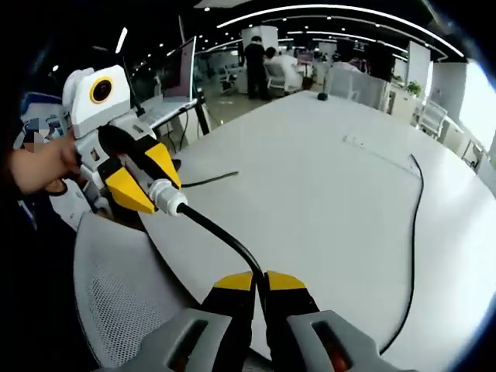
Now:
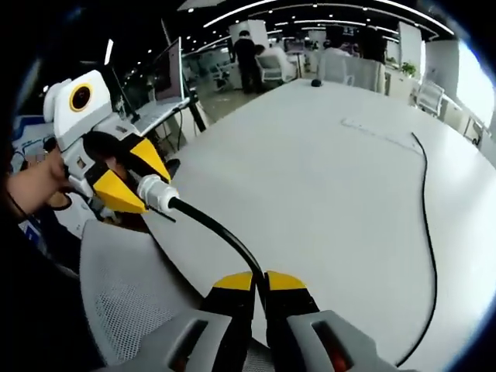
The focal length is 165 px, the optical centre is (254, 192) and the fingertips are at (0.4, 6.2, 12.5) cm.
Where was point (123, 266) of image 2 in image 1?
[118, 264]
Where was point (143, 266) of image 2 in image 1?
[137, 265]
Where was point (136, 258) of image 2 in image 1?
[130, 256]
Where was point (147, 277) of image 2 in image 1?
[140, 275]
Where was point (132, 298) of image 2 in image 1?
[126, 297]
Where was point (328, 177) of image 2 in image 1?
[326, 192]
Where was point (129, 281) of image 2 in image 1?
[122, 279]
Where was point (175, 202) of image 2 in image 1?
[182, 207]
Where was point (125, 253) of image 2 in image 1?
[120, 250]
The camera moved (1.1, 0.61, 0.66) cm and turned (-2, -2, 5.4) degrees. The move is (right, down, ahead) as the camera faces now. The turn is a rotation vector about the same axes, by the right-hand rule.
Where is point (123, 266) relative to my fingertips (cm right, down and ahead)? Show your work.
Match in image 1: (118, 264)
Lens distortion: too large to triangulate
Depth by eye ≈ 19.3 cm
Right of the camera ≈ -22.6 cm
Down from the camera ≈ 12.8 cm
Offset = (right, down, depth) − fingertips = (-22.6, 12.8, 19.3) − (0.4, 6.2, 12.5) = (-23.0, 6.6, 6.8) cm
Between the fingers? no
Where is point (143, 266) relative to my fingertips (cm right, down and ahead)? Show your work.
Match in image 1: (137, 265)
Lens distortion: large, but it has little effect on this depth
With the camera's turn undone = (137, 265) rotated by (2, 2, -5.4) degrees = (154, 267)
Parallax in x = 154 − 143 = 11 px
Pixels from centre = 154 − 254 = -100 px
Depth = (focal length × move right − pixels from centre × move ahead) / parallax = (165 × 1.1 − (-100) × 0.66) / 11 = (181.5 − (-66)) / 11 = 247.5 / 11 = 22.5 cm
Right of the camera ≈ -20.1 cm
Down from the camera ≈ 13.5 cm
Offset = (right, down, depth) − fingertips = (-20.1, 13.5, 22.5) − (0.4, 6.2, 12.5) = (-20.5, 7.3, 10.0) cm
Between the fingers? no
